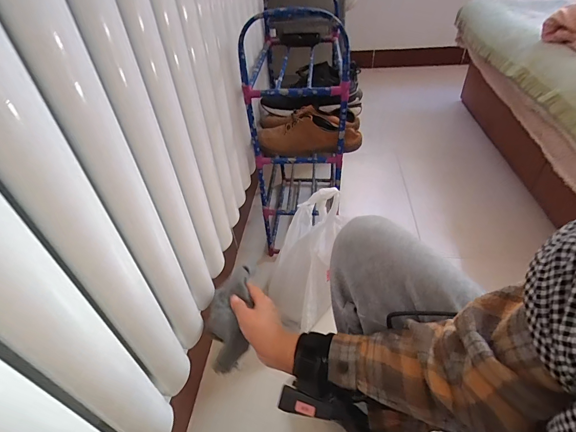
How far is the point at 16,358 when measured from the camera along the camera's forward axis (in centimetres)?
22.8

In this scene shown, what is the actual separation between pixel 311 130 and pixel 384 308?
501 mm

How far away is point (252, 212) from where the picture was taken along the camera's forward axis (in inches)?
48.46

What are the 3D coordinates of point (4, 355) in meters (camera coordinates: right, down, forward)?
(-0.190, 0.094, 0.219)

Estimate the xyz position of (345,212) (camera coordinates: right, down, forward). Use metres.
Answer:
(0.212, -0.012, 1.205)

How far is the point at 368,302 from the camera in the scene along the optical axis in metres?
0.42

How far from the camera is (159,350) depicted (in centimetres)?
41.2

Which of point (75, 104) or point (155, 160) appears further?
point (155, 160)

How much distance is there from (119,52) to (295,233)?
1.624ft

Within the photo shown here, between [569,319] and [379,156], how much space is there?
1385 millimetres

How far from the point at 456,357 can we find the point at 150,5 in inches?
19.29

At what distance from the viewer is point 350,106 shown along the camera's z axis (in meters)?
0.93

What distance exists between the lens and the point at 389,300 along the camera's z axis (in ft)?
1.31

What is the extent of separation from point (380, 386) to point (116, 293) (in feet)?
0.98

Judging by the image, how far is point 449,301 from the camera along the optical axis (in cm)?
38.7

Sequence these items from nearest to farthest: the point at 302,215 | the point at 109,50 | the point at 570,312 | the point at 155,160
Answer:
the point at 570,312, the point at 109,50, the point at 155,160, the point at 302,215

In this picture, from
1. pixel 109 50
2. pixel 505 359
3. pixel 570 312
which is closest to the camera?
pixel 570 312

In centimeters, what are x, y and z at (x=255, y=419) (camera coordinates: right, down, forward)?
(-6.7, 42.5, 68.1)

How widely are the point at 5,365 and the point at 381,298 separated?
14.06 inches

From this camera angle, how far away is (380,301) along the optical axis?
40.9 centimetres

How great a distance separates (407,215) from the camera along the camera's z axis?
1239 mm

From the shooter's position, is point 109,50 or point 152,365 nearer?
point 109,50

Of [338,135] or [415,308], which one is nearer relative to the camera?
[415,308]
